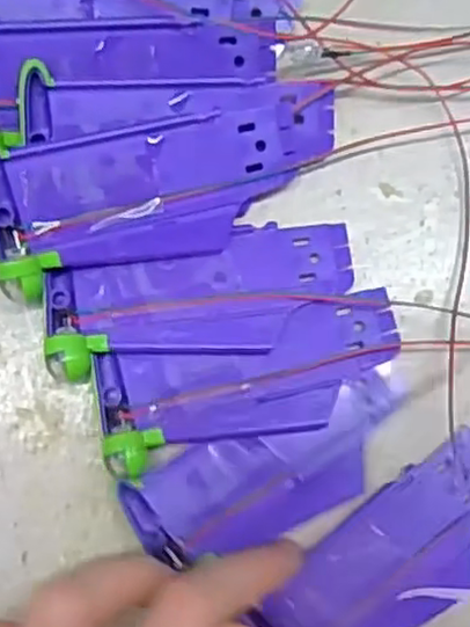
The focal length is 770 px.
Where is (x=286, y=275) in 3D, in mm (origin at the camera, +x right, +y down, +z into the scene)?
(15, -11, 231)

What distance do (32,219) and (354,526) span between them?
12.8 cm

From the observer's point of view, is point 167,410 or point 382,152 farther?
point 382,152

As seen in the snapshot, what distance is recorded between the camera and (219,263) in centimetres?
23.0

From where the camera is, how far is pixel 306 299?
0.753 ft

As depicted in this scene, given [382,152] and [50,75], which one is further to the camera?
[382,152]

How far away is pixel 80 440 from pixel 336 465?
0.249 feet

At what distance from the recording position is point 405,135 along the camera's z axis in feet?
0.799

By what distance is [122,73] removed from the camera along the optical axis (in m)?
0.228

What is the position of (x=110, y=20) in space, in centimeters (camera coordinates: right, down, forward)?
(-3.6, -8.3, 22.8)

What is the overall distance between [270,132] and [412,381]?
85mm

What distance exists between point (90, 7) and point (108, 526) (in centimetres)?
15.0

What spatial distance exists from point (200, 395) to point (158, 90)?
0.292 feet

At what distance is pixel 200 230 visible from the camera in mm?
229

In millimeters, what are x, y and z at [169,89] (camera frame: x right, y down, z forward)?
(-19, -64, 229)

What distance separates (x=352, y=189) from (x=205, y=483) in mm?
100

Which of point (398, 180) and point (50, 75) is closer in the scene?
point (50, 75)

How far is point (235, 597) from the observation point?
0.189 meters

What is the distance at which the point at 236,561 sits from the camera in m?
0.204

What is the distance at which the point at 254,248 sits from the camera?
0.233m

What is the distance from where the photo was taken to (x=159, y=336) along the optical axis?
0.224m
